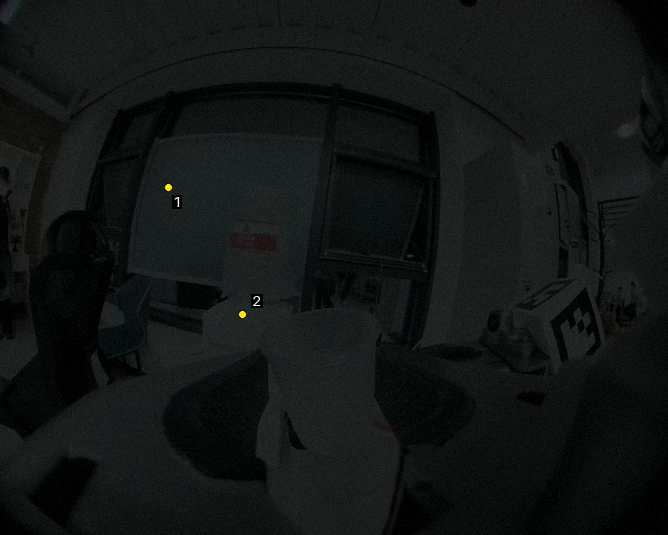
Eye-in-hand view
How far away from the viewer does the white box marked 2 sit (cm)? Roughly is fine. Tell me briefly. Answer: I'd say 55 centimetres.
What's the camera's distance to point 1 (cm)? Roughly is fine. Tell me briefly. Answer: Depth: 105 centimetres.
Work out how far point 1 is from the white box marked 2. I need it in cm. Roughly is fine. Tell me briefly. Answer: 145 centimetres or so.
